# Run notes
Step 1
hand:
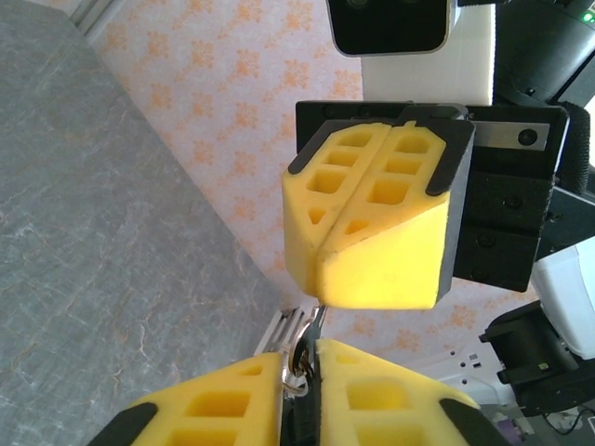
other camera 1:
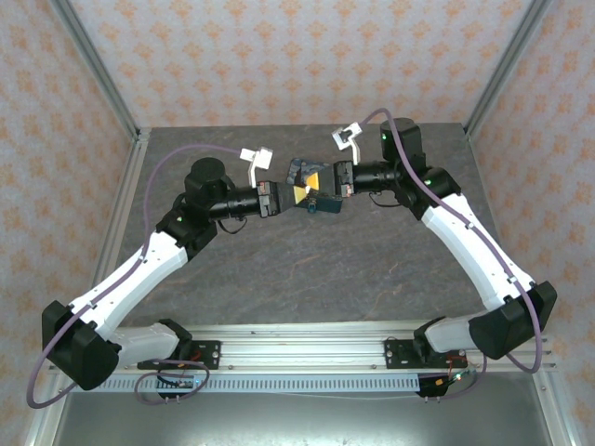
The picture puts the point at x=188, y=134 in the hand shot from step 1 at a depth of 75 cm.
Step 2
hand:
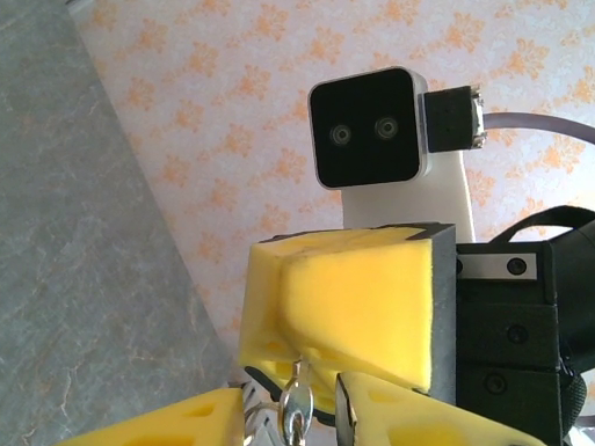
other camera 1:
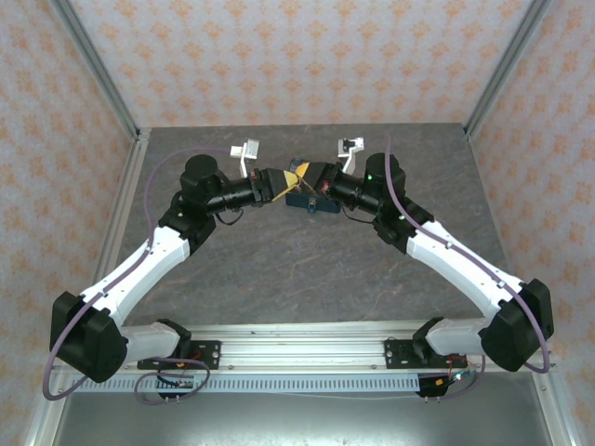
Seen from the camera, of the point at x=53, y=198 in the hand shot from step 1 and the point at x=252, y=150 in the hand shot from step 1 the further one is the point at x=252, y=150 in the hand shot from step 1.
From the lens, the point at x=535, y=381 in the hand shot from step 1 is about 36 cm away.
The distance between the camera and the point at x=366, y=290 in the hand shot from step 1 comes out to 9 cm.
